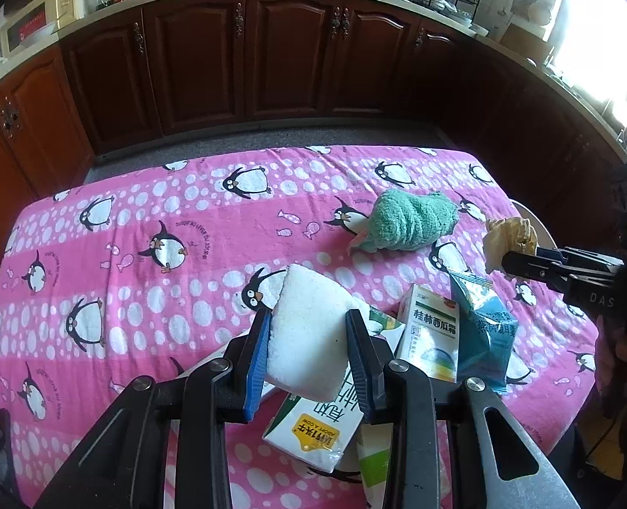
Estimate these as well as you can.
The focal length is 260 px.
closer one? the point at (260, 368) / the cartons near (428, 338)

the point at (260, 368)

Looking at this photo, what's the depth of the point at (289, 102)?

around 110.3 centimeters

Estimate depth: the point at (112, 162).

around 96.2 centimeters

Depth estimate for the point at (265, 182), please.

around 28.4 centimeters

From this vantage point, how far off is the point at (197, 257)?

around 22.5 centimeters

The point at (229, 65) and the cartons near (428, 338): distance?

around 116.5 centimeters

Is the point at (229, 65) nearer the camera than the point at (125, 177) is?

no

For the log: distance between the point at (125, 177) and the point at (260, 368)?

around 32.3 centimeters

